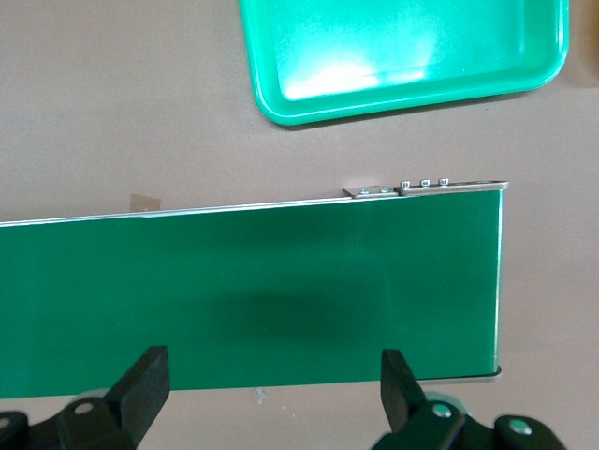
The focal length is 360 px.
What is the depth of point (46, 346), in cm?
29.7
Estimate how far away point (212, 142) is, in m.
0.331
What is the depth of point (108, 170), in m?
0.340
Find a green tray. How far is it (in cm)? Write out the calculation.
Location: (402, 52)
Endpoints: (248, 63), (564, 63)
Span in the image = 564 - 248 = 316 px
True span ≈ 25.4 cm
Distance = focal length × true span / span in the image = 360 × 25.4 / 316 = 28.9 cm
